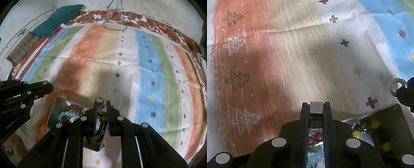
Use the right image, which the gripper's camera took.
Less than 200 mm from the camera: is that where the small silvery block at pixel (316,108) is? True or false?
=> true
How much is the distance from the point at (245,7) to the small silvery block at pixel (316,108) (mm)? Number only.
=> 299
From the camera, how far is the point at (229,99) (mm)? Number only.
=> 247
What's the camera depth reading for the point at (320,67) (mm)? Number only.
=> 291
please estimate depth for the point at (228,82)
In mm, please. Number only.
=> 258
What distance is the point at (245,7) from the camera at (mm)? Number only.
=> 326
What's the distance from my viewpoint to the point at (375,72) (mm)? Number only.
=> 295
